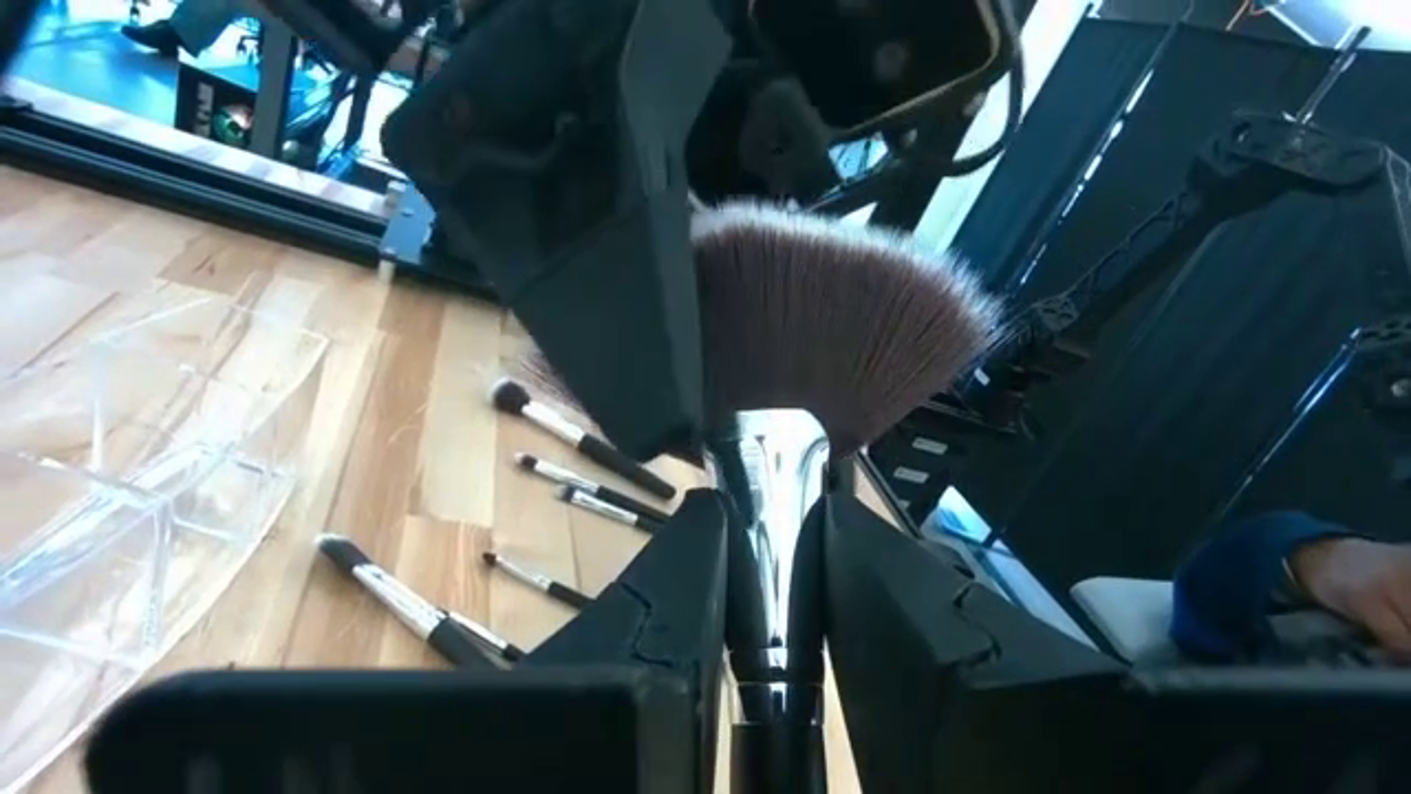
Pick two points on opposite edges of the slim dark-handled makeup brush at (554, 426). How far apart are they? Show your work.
Real size ≈ 13.3 cm
Edge pixels: (495, 387), (661, 497)
Apparent size = √((661 - 495)² + (497 - 387)²) = 199 px
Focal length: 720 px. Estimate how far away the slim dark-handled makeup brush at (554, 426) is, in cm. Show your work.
Depth = focal length · real size / apparent size = 720 · 13.3 / 199 = 48.1 cm
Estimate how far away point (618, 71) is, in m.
0.107
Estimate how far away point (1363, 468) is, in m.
1.607
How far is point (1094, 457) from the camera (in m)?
2.232
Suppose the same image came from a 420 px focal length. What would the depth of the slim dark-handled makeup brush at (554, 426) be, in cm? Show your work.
Depth = focal length · real size / apparent size = 420 · 13.3 / 199 = 28.1 cm
